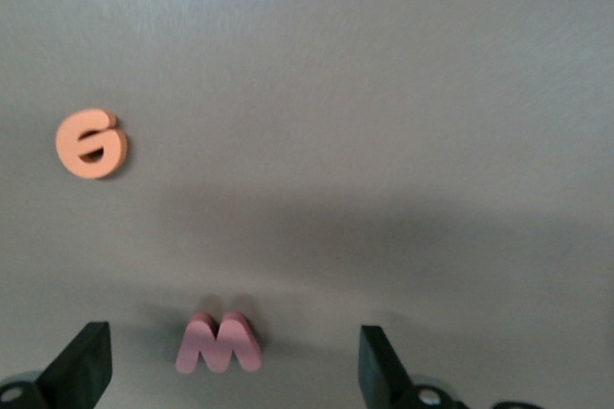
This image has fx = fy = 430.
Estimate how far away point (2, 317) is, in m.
0.184
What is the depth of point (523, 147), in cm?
16.4
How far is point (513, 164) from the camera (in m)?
0.165
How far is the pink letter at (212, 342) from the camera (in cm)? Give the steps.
True size ≈ 3.1 cm
Opposite edges: (182, 343), (256, 341)
Size in pixels = √((256 - 182)² + (343 - 341)²) = 74 px
Depth = focal length × true size / size in pixels = 430 × 3.1 / 74 = 18.0 cm
